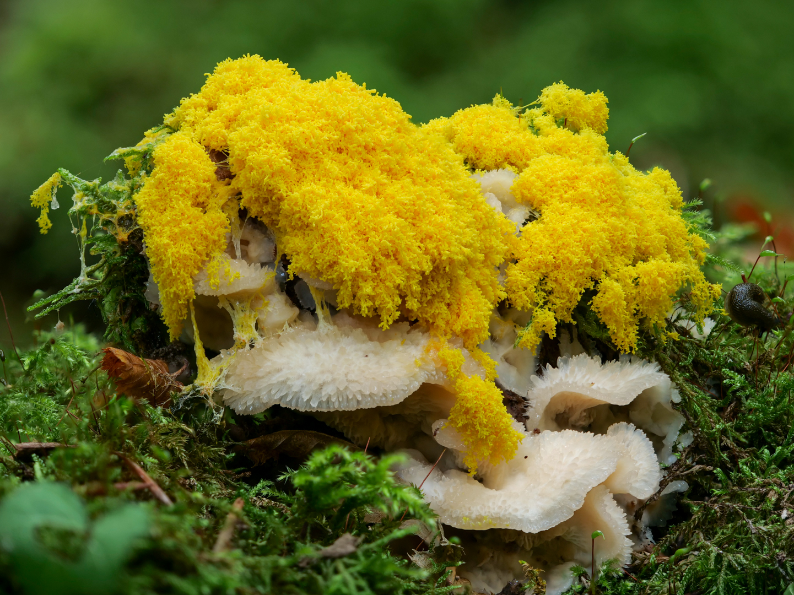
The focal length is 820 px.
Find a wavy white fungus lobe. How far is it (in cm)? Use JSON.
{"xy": [534, 479], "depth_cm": 14.4}
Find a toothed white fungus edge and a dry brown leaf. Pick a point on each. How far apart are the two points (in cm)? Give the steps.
Toothed white fungus edge: pixel (329, 370), depth ≈ 13.3 cm
Dry brown leaf: pixel (289, 445), depth ≈ 14.9 cm
Difference across the image ≈ 1.7 cm
Depth difference = 14.9 − 13.3 = 1.6 cm
Distance = √(difference across the image² + depth difference²) = √(1.7² + 1.6²) = 2.3 cm
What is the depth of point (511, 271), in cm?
16.2
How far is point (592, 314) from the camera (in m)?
0.168
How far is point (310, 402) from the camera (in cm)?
13.2
